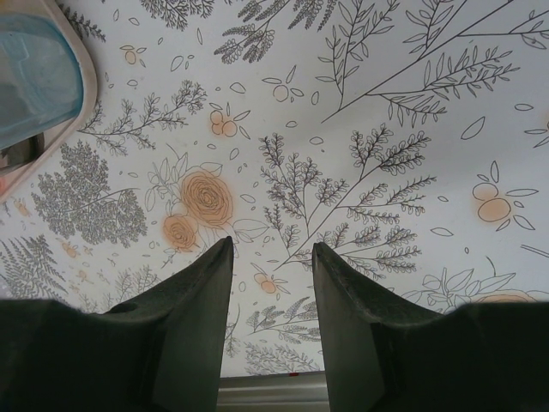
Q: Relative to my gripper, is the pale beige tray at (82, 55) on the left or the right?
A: left
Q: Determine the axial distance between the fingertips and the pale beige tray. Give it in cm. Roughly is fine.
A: 11cm
